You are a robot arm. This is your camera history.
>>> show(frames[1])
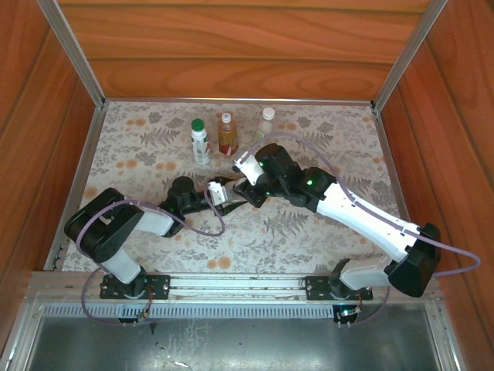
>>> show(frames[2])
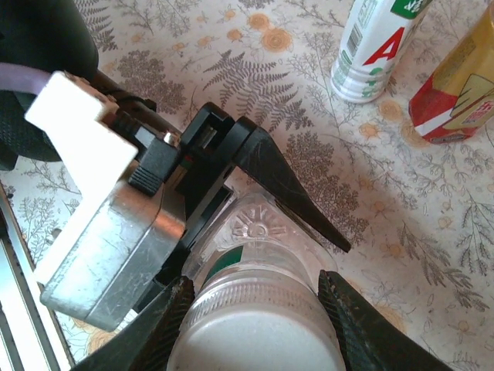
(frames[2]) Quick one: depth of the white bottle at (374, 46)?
27.7cm
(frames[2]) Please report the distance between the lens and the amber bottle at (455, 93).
27.1cm
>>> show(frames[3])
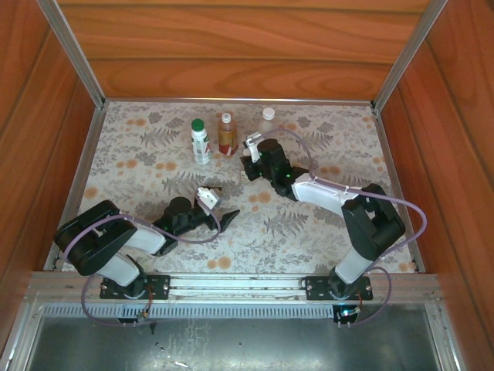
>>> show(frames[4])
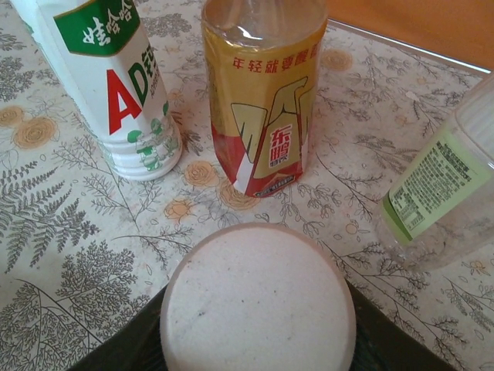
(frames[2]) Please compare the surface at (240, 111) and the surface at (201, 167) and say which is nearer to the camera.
the surface at (201, 167)
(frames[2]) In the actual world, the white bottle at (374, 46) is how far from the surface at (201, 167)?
22.9cm
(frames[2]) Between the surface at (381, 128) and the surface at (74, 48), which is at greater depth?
the surface at (381, 128)
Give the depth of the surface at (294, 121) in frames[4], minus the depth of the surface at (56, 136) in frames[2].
10.5cm
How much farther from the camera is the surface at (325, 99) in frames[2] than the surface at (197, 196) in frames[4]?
11.0cm
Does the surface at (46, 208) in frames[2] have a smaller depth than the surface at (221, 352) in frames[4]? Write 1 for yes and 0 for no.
0
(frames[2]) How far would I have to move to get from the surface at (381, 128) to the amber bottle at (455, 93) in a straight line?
8.8cm
